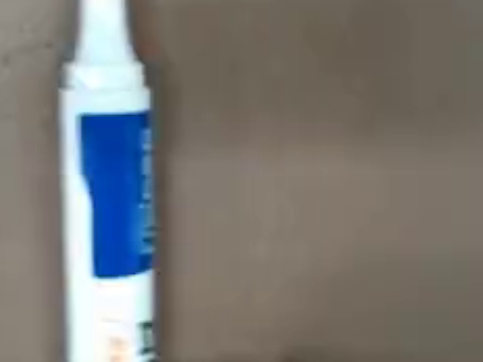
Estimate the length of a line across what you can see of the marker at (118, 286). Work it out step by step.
Physical span: about 1.5 cm
Opposite edges: (66, 288), (154, 286)
Apparent span = sqrt((154 - 66)^2 + (288 - 286)^2) = 88 px
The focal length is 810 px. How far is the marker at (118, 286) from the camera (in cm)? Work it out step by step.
Depth = focal length * physical span / apparent span = 810 * 1.5 / 88 = 13.8 cm
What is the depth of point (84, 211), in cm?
13.2
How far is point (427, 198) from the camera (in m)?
0.148
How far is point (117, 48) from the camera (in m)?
0.133
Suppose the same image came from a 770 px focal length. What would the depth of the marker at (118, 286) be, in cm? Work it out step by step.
Depth = focal length * physical span / apparent span = 770 * 1.5 / 88 = 13.1 cm
